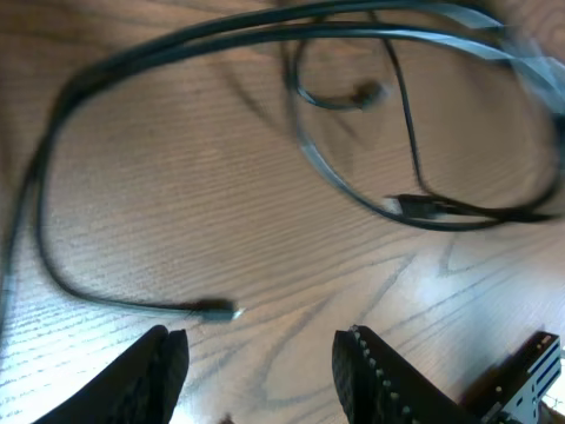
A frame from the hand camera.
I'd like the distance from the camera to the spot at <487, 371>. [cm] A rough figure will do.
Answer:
Approximately 46 cm.
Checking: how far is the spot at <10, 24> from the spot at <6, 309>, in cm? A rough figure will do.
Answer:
Approximately 13 cm.
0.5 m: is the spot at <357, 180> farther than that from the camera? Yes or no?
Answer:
No.
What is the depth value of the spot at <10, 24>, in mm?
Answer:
Approximately 168 mm.
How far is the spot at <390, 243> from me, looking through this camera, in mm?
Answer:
Approximately 341 mm.
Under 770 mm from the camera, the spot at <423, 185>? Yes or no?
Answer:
Yes.
